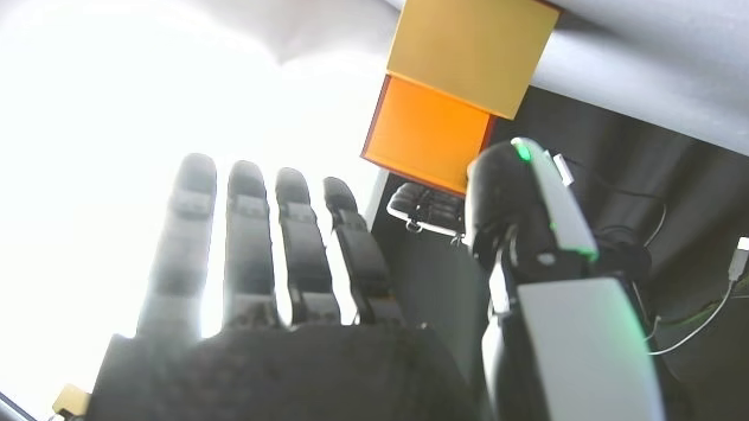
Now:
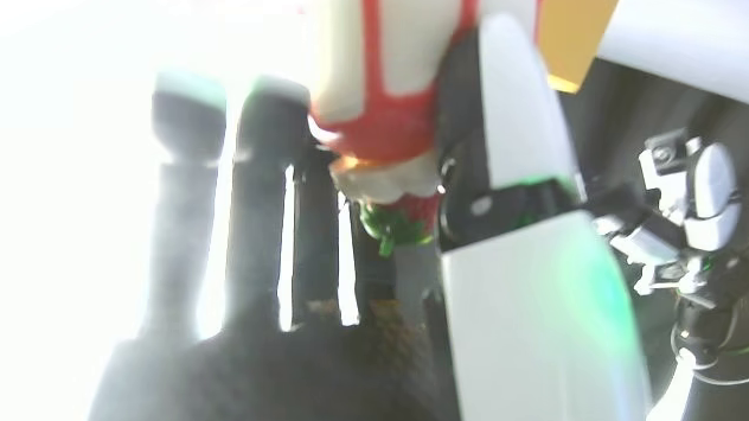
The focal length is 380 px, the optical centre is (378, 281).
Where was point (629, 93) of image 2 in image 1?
[626, 139]
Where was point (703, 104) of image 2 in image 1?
[689, 150]
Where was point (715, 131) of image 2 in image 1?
[700, 173]
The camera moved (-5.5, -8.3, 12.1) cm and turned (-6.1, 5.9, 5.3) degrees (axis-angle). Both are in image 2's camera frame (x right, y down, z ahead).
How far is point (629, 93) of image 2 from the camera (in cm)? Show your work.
Match in image 1: (626, 139)
Lens distortion: too large to triangulate
Estimated depth ~ 69.4 cm
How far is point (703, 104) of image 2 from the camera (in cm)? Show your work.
Match in image 1: (689, 150)
Lens distortion: too large to triangulate
Estimated depth ~ 63.0 cm
